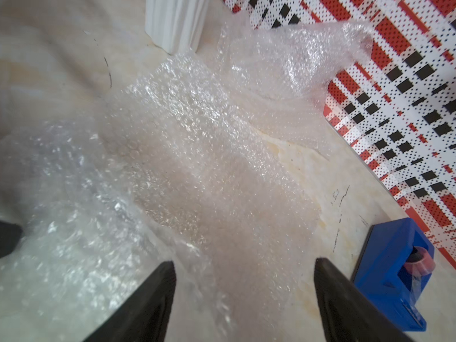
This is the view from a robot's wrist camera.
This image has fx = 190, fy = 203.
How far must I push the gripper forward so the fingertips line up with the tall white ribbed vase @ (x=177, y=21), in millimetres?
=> 258
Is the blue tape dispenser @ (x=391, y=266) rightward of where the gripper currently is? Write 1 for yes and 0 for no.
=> 1
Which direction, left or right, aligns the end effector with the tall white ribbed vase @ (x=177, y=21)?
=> left
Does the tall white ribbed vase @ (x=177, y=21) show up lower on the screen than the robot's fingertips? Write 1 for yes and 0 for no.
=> 0
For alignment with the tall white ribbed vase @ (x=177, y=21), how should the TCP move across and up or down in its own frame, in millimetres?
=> 94 left, 137 up
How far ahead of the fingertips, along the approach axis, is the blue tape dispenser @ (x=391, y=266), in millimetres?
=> 116
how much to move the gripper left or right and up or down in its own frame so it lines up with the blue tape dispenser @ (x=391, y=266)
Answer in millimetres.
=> 200 right, 141 down
